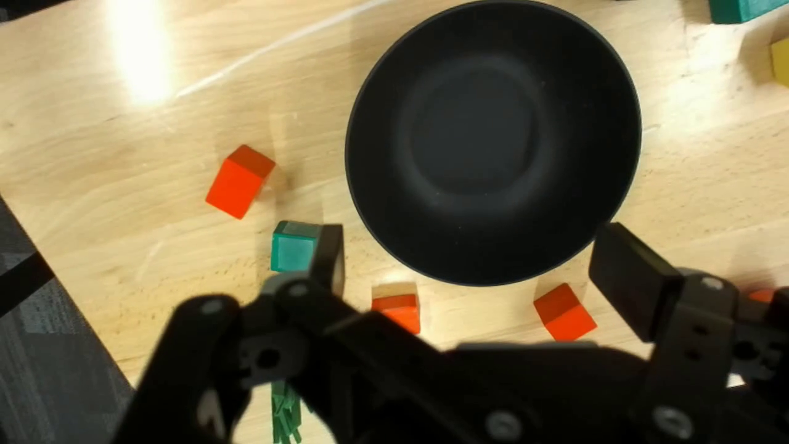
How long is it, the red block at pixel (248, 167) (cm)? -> 4.7 cm.
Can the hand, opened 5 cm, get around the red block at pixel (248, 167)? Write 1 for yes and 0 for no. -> 1
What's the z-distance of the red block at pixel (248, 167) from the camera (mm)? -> 298 mm.
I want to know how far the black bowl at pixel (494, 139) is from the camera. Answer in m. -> 0.318 m.
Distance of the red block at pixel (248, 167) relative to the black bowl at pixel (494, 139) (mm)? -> 169 mm.
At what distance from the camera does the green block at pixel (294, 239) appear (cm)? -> 32.7 cm.
